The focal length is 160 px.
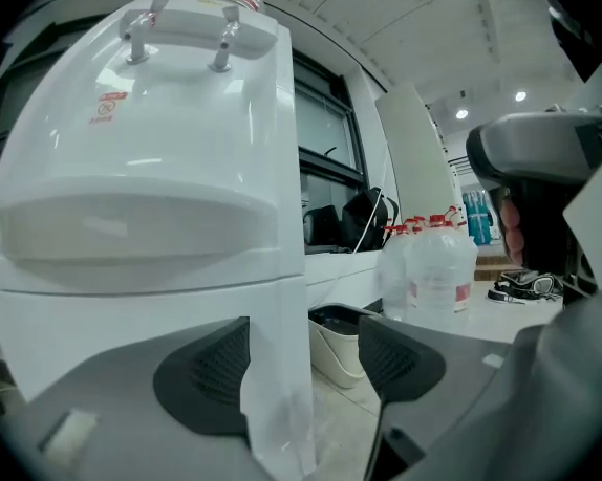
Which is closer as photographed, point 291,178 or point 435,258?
point 291,178

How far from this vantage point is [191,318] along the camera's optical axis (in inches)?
3.35

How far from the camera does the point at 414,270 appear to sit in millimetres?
572

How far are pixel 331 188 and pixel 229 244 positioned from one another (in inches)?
52.83

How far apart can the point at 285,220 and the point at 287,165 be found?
2.04 inches

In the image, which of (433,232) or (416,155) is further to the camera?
(416,155)

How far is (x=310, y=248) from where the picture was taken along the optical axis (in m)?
0.963

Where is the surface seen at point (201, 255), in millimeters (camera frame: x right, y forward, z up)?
(-59, 85, -9)

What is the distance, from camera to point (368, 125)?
1.276 metres

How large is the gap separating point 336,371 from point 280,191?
1.601ft

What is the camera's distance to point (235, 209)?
8.9cm

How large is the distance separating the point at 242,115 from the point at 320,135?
130.7cm

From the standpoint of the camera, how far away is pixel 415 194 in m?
1.013

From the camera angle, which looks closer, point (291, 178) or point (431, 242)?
point (291, 178)

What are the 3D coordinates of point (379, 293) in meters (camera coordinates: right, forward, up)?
(0.458, 0.845, -0.313)

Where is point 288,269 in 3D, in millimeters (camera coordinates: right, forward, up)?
(-10, 126, -24)

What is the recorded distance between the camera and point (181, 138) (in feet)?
0.334

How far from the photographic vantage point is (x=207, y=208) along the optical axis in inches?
3.02

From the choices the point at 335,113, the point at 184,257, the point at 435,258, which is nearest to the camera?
the point at 184,257

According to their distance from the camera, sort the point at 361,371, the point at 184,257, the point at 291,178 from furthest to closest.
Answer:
the point at 361,371
the point at 291,178
the point at 184,257

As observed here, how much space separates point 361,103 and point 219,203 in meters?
1.995

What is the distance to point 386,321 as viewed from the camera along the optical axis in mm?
72

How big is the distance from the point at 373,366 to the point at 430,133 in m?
1.513
